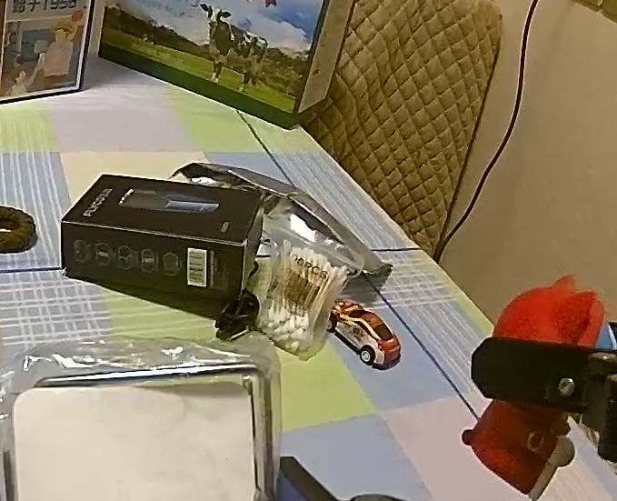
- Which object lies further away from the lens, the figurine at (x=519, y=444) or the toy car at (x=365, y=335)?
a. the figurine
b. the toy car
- b
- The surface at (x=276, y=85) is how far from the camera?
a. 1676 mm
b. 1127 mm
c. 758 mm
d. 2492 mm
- c
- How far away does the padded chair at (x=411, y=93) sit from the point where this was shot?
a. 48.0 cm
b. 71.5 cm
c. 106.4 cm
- c
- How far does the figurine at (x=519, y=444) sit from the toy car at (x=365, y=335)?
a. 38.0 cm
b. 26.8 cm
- b
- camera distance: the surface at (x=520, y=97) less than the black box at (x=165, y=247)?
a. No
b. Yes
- a
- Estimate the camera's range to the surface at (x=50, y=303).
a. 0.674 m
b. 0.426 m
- b
